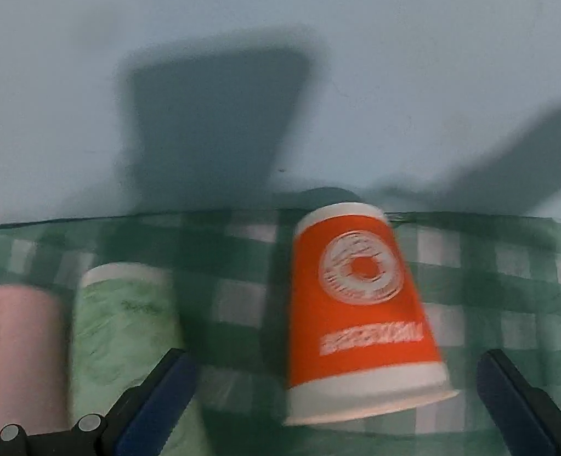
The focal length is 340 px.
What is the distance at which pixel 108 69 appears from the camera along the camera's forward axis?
132 mm

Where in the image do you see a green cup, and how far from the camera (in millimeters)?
(129, 333), 146 millimeters

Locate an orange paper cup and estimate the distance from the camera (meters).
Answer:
(362, 305), 0.133 meters

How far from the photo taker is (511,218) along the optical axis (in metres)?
0.231

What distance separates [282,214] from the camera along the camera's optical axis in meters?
0.234

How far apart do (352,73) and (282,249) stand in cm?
12.3

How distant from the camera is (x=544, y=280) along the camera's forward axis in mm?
206

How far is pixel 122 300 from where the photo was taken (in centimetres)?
15.4

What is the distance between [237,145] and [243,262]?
7.6 centimetres

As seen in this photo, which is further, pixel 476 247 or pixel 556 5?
pixel 476 247

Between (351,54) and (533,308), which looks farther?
(533,308)

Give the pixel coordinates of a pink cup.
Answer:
(22,355)

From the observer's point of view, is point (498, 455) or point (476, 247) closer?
point (498, 455)

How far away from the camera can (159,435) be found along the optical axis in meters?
0.077

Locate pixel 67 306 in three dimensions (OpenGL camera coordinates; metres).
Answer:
(-0.158, -0.052, -0.206)

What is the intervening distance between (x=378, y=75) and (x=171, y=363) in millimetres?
141

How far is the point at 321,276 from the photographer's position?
15.0 centimetres

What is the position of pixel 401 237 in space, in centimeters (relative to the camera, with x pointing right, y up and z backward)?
(8.4, -0.6, -22.5)

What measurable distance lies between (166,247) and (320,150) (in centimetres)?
12.2

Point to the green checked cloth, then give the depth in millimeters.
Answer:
(529,278), 208 millimeters

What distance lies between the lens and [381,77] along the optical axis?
13.7 cm
